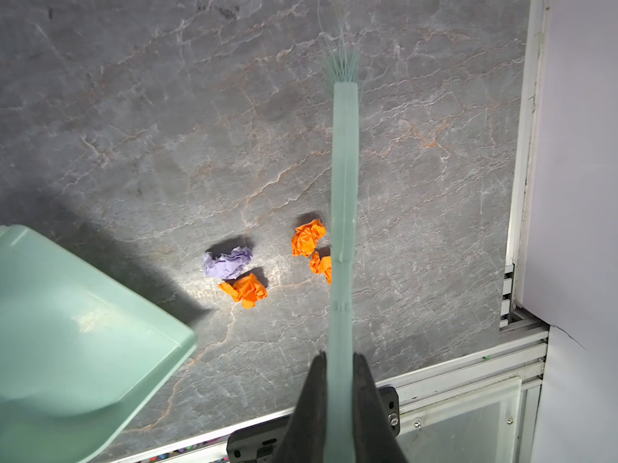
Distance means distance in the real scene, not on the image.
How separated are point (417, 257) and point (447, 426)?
0.804 ft

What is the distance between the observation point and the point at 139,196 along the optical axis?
0.221 meters

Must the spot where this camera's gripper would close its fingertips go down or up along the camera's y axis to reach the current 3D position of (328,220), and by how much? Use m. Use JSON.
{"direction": "up", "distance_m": 0.057}

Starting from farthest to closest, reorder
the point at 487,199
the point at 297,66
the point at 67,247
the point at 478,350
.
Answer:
the point at 478,350
the point at 487,199
the point at 67,247
the point at 297,66

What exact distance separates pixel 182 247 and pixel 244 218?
5.6cm

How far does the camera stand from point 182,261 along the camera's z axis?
24.0cm

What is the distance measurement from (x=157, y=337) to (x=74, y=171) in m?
0.137

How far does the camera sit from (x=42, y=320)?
0.222 meters

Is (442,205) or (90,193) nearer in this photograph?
(90,193)

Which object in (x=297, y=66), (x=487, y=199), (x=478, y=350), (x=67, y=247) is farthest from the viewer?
(x=478, y=350)

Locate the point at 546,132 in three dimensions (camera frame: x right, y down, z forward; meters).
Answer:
(0.284, -0.110, 0.277)

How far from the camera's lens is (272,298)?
260 millimetres

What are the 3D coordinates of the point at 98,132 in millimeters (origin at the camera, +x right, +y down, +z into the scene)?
(-152, -68, 206)

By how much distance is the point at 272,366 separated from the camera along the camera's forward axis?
28.2 centimetres

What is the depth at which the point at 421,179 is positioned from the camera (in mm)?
242

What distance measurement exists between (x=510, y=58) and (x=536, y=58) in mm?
64

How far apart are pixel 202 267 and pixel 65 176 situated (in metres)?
0.113

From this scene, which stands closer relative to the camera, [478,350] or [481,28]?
[481,28]

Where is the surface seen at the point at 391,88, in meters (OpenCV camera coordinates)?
(0.073, -0.117, 0.216)

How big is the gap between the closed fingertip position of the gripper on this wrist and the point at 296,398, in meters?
0.240

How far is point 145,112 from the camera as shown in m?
0.205

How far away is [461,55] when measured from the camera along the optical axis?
0.701ft

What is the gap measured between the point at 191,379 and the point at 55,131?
0.224 metres

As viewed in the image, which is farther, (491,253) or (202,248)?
(491,253)

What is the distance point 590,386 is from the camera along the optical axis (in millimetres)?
289

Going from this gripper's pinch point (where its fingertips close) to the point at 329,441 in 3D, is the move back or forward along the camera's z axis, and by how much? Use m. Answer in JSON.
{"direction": "back", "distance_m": 0.022}

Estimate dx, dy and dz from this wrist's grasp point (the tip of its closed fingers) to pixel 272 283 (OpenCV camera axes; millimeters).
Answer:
(-42, -1, 160)
